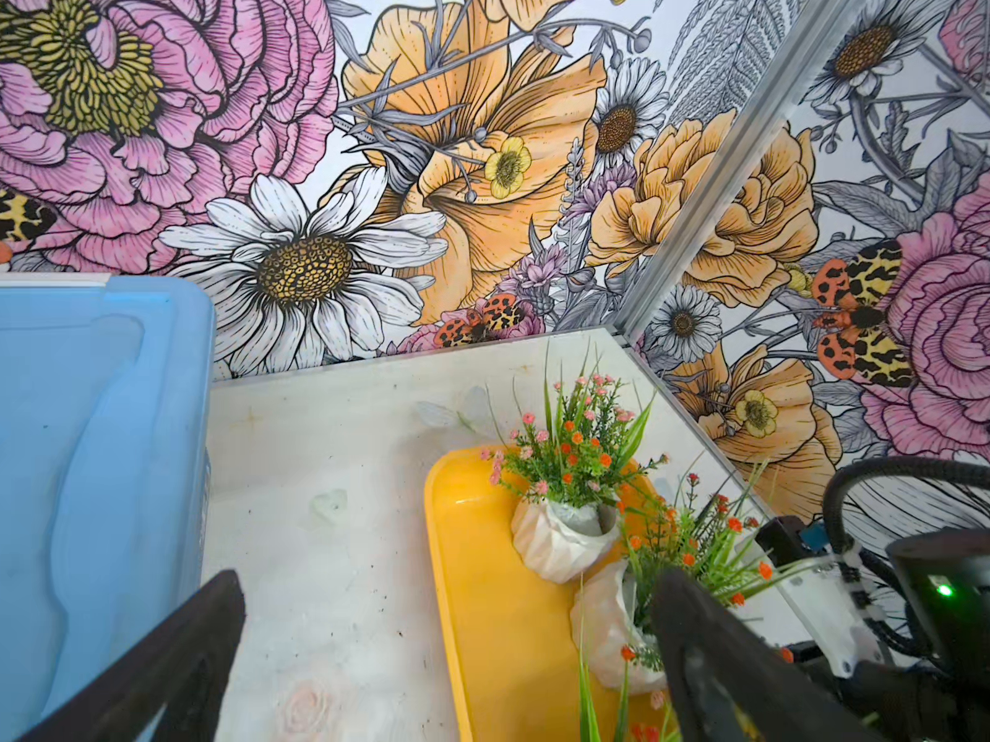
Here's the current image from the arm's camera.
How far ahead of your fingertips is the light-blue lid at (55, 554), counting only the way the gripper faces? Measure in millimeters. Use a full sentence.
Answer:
The remaining forward travel before the fingers are even with the light-blue lid at (55, 554) is 78 mm.
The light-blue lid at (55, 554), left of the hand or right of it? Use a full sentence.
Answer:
The side of the gripper that the light-blue lid at (55, 554) is on is the left.
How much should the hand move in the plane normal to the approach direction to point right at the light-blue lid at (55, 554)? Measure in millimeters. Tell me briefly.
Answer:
Shift 193 mm left and 83 mm down.
